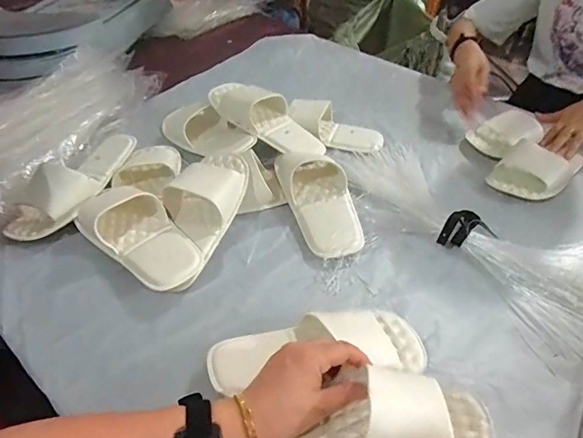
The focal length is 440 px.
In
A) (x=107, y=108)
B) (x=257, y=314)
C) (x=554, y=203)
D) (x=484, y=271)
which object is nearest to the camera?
(x=257, y=314)

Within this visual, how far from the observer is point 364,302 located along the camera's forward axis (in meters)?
0.548

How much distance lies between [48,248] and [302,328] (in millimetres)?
369

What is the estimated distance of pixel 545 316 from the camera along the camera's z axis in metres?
0.546

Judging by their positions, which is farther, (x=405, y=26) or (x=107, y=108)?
(x=405, y=26)

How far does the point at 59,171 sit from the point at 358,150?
0.481 meters

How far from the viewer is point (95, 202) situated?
627 mm

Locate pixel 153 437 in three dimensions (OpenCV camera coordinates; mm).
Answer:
(-106, 168, 341)

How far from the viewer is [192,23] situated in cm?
114.6

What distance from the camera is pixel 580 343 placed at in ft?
1.702

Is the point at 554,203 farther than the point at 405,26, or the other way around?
the point at 405,26

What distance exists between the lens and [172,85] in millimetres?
962

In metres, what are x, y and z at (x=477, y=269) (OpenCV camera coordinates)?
(0.251, 0.068, 0.594)

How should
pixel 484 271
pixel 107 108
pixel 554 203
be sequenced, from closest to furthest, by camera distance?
pixel 484 271 < pixel 554 203 < pixel 107 108

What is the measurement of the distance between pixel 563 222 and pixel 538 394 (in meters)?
0.323

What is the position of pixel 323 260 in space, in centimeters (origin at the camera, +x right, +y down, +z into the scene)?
(4.3, 5.5, 59.2)

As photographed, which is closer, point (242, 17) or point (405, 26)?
point (242, 17)

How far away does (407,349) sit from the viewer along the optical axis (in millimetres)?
490

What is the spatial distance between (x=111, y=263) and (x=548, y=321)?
562 mm

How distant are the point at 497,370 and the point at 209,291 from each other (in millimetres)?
348

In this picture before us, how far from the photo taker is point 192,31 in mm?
1139

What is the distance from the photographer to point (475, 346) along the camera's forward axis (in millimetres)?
515

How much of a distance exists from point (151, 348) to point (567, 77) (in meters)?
1.021
